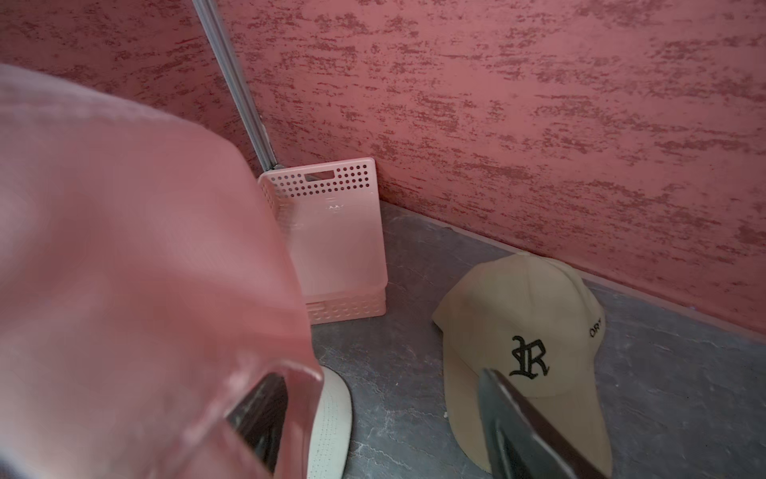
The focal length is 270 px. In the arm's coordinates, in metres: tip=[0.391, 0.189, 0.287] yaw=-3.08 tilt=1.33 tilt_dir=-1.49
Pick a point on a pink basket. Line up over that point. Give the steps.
Pink basket: at (348, 309)
Where the gripper would land: below the picture
Error right in the picture: about -0.070 m
Error up in the picture: about 0.193 m
Picture right, in the arm's axes = (cos(yaw), sin(yaw)) = (cos(-3.08), sin(-3.08)) = (-0.998, -0.062)
Picture up, in the arm's axes = (-sin(yaw), cos(yaw)) = (0.062, -0.998)
Move = error right * picture right + error up * picture up = -0.070 * (-0.998, -0.062) + 0.193 * (0.062, -0.998) = (0.082, -0.188) m
Target = tip + move = (0.391, 0.189) + (0.082, -0.188) = (0.473, 0.001) m
Length of the move = sqrt(0.082^2 + (-0.188)^2) = 0.205 m
Lined up before the move (within 0.02 m)? 0.205 >= 0.02, so no
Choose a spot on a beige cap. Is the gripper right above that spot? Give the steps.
Beige cap: at (522, 331)
Where the gripper would land: below the picture
Error right in the picture: about 0.138 m
Error up in the picture: about 0.122 m
Picture right, in the arm's axes = (cos(yaw), sin(yaw)) = (cos(-3.08), sin(-3.08)) = (-0.998, -0.062)
Picture up, in the arm's axes = (-sin(yaw), cos(yaw)) = (0.062, -0.998)
Move = error right * picture right + error up * picture up = 0.138 * (-0.998, -0.062) + 0.122 * (0.062, -0.998) = (-0.130, -0.130) m
Target = tip + move = (0.391, 0.189) + (-0.130, -0.130) = (0.261, 0.059) m
Length of the move = sqrt((-0.130)^2 + (-0.130)^2) = 0.184 m
Lined up (within 0.02 m)? 0.184 >= 0.02, so no
